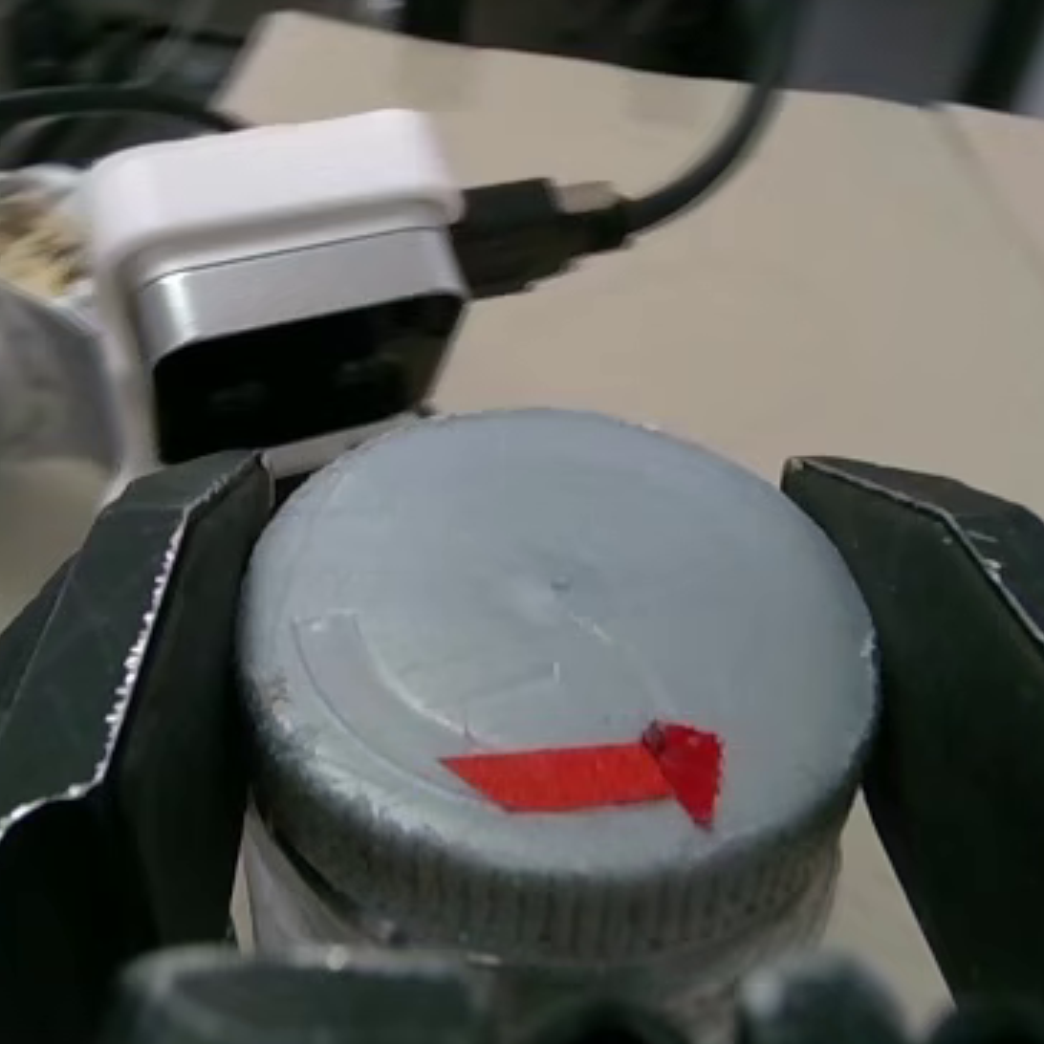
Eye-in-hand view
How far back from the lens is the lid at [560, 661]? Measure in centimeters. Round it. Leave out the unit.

8

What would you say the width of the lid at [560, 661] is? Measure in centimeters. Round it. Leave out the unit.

4

